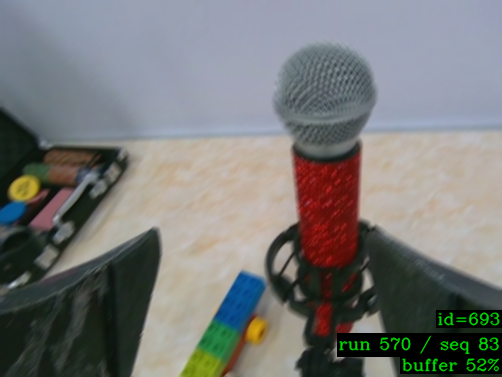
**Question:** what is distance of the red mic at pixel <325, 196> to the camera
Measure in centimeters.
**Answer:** Maybe 18.9 centimeters.

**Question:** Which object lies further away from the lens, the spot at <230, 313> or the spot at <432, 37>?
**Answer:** The spot at <432, 37> lies farther out.

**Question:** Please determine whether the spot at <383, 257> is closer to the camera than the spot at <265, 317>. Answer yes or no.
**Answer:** Yes

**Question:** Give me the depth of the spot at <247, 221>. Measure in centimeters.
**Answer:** 51.8 centimeters.

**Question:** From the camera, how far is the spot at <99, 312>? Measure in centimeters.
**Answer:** 9.7 centimeters or so.

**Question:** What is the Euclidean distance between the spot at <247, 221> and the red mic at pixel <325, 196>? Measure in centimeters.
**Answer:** That's roughly 33.5 centimeters.

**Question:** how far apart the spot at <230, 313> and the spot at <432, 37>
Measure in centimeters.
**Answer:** My estimate is 47.6 centimeters.

